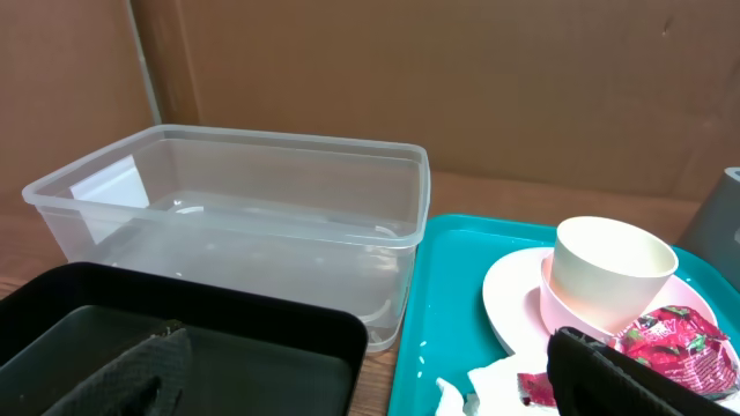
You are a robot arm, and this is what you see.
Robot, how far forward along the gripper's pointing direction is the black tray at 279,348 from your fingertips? Approximately 5.8 in
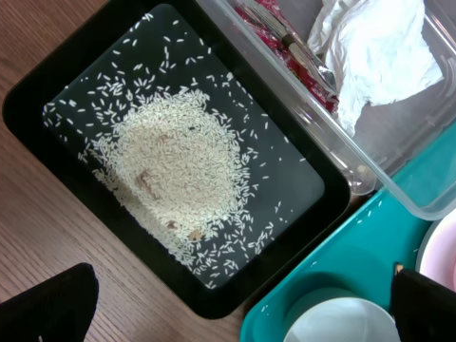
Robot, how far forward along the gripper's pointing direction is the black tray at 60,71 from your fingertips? Approximately 8.5 in
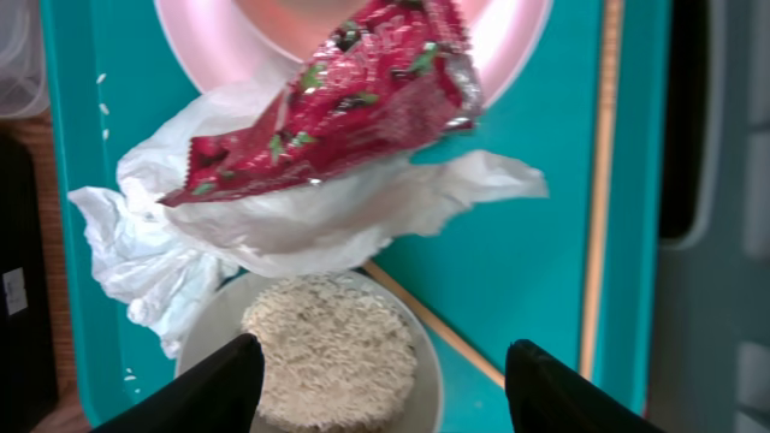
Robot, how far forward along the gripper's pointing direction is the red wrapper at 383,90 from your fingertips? Approximately 2.9 in
